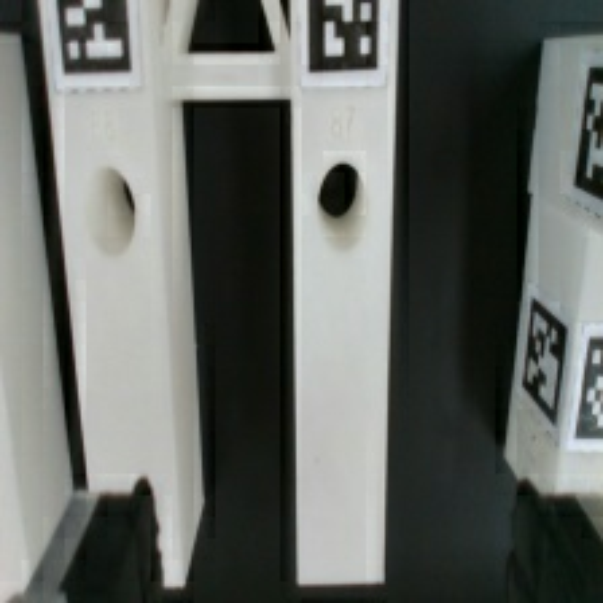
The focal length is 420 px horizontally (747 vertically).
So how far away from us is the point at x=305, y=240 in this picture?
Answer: Approximately 0.130 m.
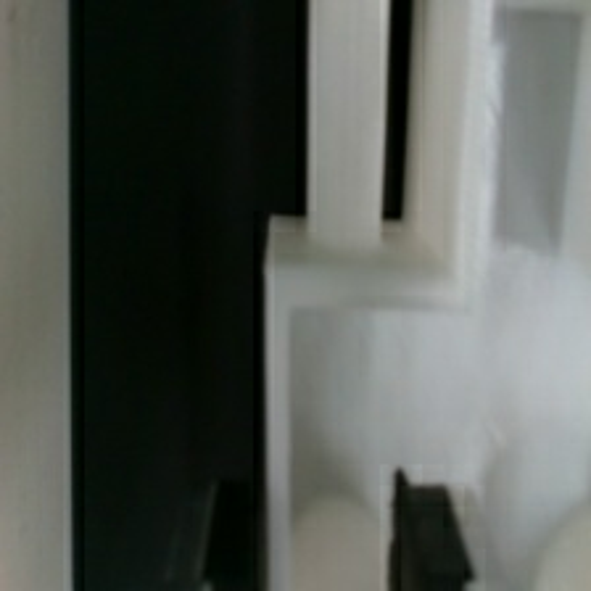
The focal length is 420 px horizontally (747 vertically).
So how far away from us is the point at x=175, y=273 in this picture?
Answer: Approximately 0.098 m.
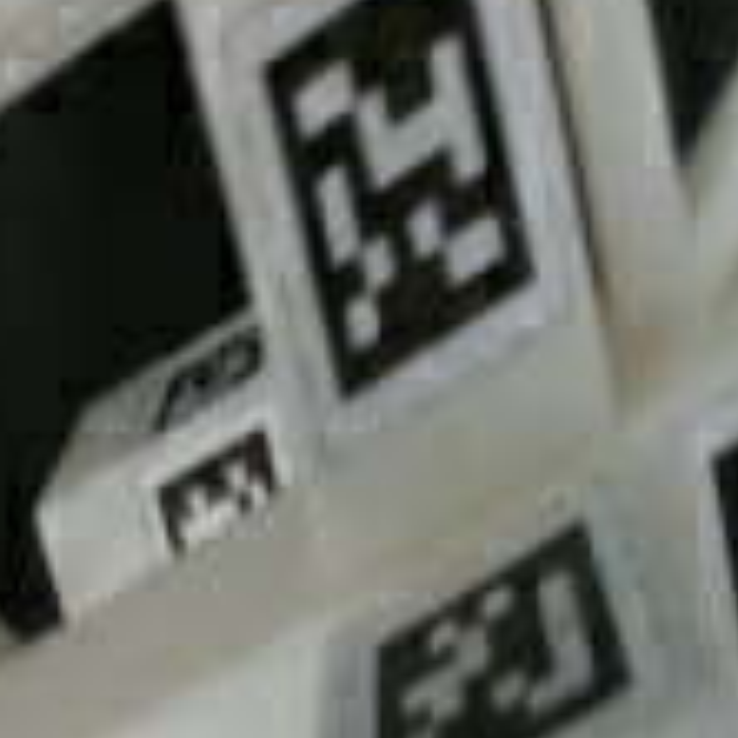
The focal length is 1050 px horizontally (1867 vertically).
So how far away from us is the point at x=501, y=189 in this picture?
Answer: Approximately 0.105 m.
